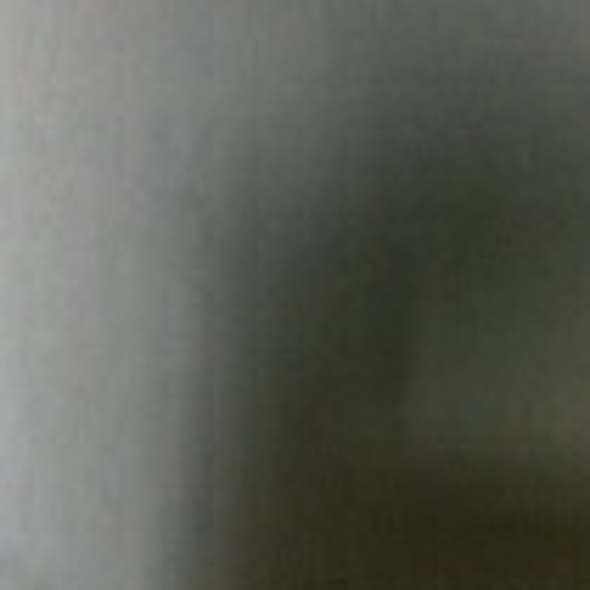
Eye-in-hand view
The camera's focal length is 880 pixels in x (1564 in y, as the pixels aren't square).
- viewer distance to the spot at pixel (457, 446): 0.110 metres
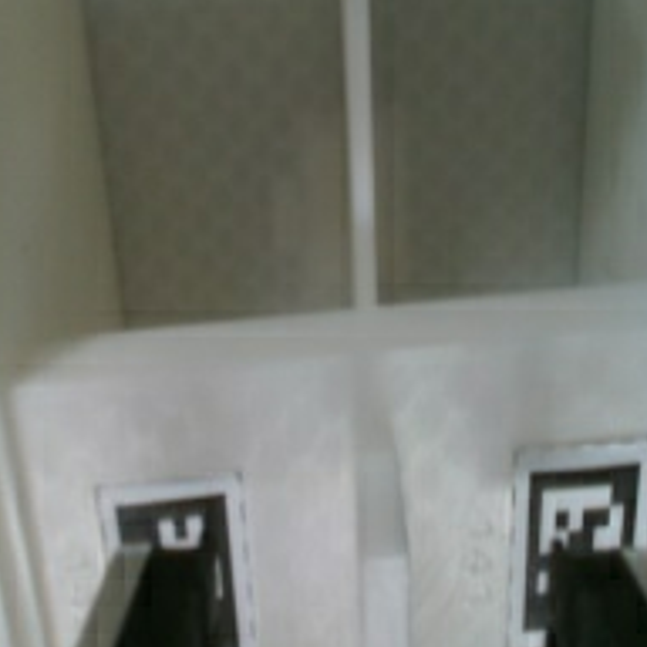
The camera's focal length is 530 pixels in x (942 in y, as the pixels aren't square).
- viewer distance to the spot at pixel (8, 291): 0.094 metres
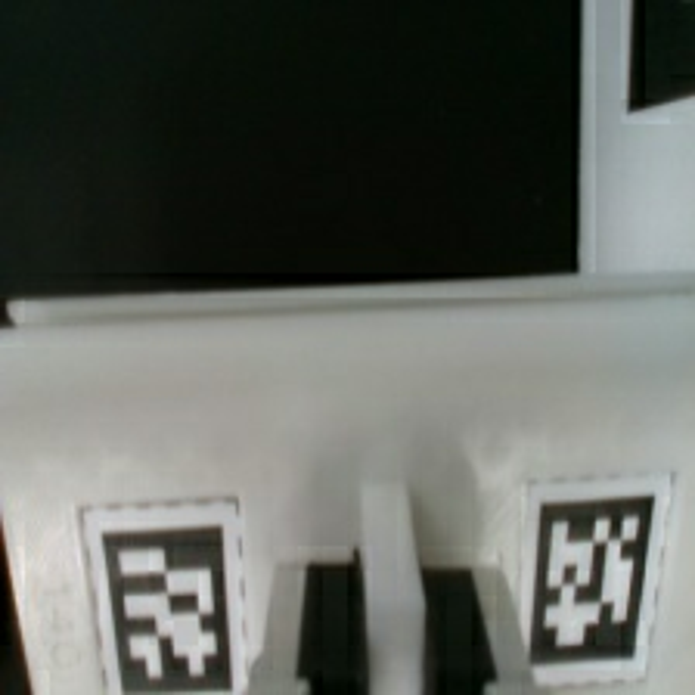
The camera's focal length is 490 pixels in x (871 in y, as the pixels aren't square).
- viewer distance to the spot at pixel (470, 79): 0.105 metres
